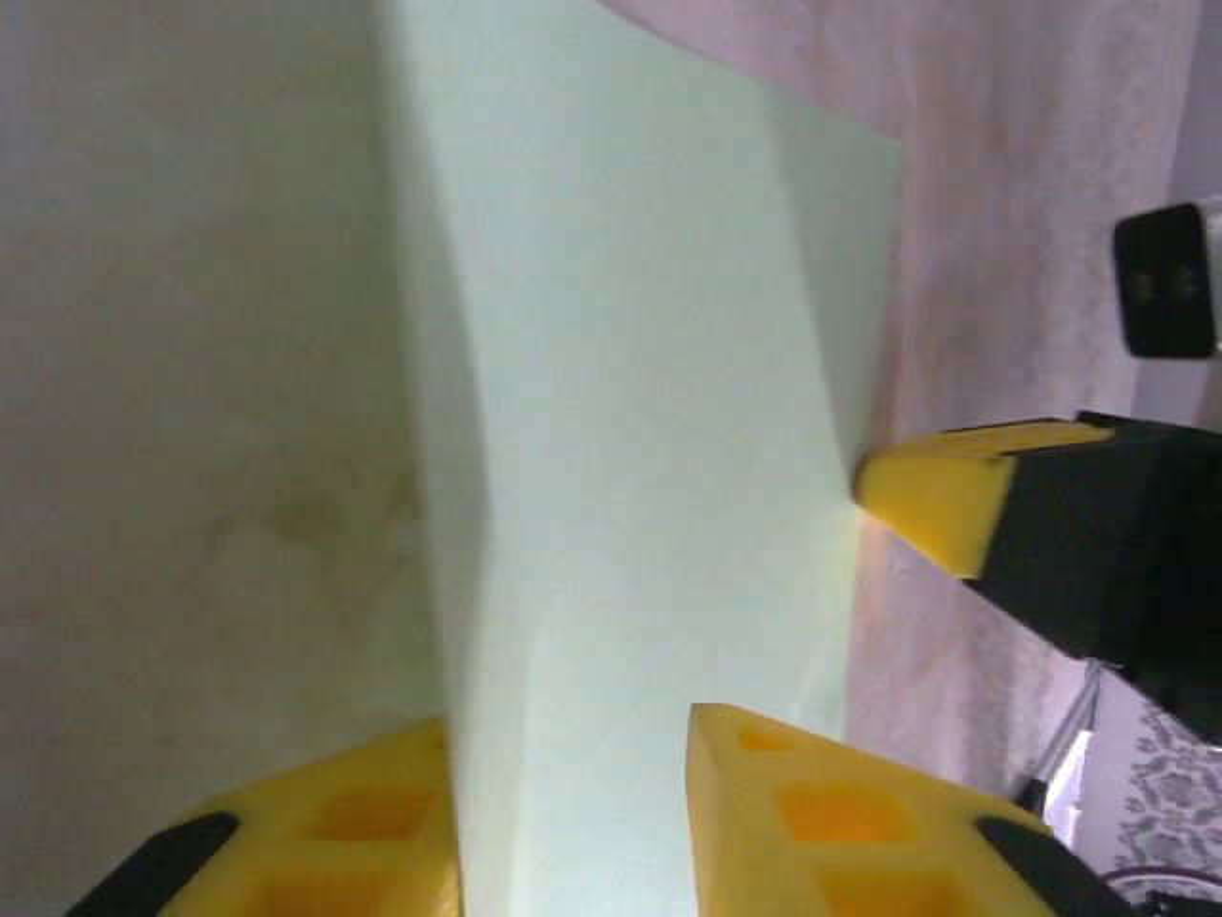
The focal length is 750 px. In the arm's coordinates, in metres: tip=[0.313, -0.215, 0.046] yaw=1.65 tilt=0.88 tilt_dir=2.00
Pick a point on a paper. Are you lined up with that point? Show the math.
Paper: at (642, 237)
Where the gripper would land if it went straight down: (444, 661)
Gap right in the picture ≈ 0.043 m
Gap up in the picture ≈ 0.066 m
Picture right, in the arm's axes = (cos(yaw), sin(yaw)) = (cos(1.65), sin(1.65)) = (-0.079, 0.997)
Picture up, in the arm's axes = (-sin(yaw), cos(yaw)) = (-0.997, -0.079)
Move = gap right * picture right + gap up * picture up = 0.043 * (-0.079, 0.997) + 0.066 * (-0.997, -0.079) = (-0.069, 0.038) m
Goal = tip + move = (0.313, -0.215) + (-0.069, 0.038) = (0.244, -0.177) m
Distance to move = sqrt((-0.069)^2 + 0.038^2) = 0.079 m
Lined up (within 0.02 m)? 0.079 >= 0.02, so no
